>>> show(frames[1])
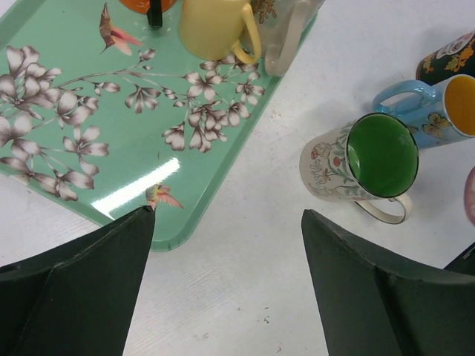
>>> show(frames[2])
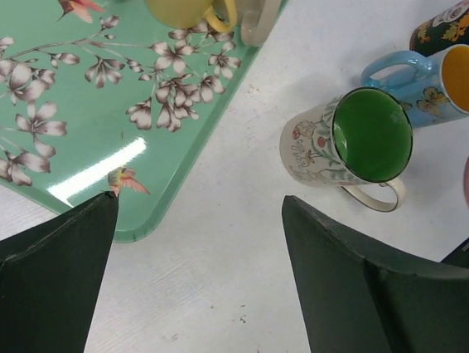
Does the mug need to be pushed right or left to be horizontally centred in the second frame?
Left
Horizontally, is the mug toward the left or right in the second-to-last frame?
Right
